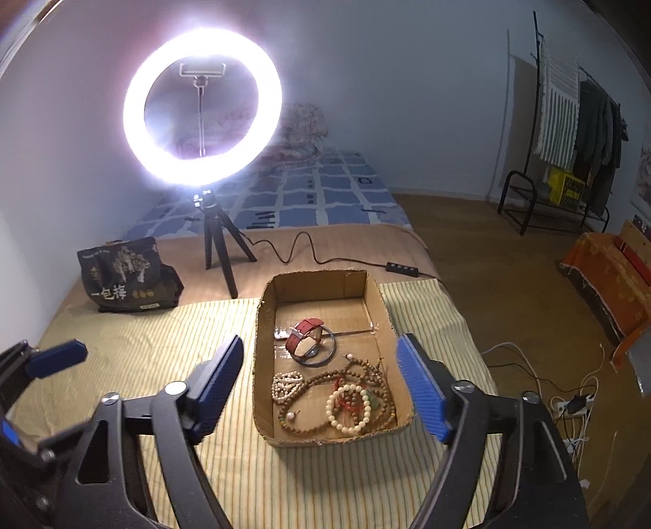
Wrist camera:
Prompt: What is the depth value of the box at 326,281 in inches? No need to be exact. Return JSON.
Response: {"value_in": 16}

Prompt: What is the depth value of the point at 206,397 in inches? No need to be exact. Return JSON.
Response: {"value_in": 3}

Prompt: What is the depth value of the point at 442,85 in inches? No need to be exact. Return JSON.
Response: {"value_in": 47}

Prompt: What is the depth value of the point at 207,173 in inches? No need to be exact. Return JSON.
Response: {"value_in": 14}

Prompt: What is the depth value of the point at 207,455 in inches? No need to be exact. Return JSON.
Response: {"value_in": 9}

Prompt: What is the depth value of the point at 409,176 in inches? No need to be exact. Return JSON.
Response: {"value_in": 65}

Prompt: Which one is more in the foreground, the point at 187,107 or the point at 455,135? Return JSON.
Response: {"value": "point at 187,107"}

